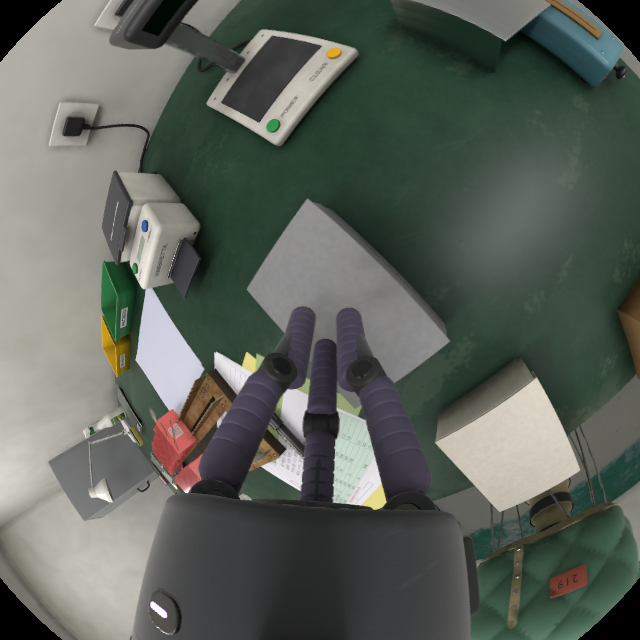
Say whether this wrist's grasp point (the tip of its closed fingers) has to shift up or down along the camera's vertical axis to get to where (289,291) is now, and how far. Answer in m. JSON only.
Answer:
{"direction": "up", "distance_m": 0.034}

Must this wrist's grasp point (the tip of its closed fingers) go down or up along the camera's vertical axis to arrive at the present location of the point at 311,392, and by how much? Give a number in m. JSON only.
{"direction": "down", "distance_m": 0.024}

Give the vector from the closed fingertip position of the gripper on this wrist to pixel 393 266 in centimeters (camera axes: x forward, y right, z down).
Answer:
(7.8, 6.2, -5.7)

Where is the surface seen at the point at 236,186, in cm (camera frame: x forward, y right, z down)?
(25.6, -10.0, -16.0)

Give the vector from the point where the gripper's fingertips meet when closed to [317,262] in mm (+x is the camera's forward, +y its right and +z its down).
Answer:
(57, -5, -55)

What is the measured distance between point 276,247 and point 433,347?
147mm

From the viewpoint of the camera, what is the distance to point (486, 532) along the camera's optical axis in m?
1.018

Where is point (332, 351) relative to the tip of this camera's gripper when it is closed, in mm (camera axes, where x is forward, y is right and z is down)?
(6, 4, 7)

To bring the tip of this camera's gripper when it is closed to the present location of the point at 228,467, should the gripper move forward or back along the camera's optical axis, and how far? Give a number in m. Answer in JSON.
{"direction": "back", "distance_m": 0.076}

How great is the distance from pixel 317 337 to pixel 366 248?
0.271 ft

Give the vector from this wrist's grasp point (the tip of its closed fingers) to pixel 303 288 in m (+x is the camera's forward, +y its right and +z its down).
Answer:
(0.069, -0.016, -0.036)

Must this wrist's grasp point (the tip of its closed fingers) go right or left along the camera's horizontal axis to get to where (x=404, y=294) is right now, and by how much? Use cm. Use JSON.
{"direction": "right", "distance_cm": 5.6}

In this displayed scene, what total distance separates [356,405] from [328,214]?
161 mm

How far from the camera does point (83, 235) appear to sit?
0.370m

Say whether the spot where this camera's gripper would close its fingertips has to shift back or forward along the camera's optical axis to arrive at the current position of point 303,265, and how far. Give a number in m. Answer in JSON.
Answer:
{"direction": "forward", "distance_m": 0.064}

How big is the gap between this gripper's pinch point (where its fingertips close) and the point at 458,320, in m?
0.134

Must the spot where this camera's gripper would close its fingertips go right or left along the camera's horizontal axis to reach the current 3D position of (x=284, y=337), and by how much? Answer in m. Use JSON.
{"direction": "left", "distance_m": 0.019}

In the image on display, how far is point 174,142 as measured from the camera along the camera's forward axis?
28.6 centimetres

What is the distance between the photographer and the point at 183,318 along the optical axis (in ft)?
1.232

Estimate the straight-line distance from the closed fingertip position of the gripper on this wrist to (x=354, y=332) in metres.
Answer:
0.023
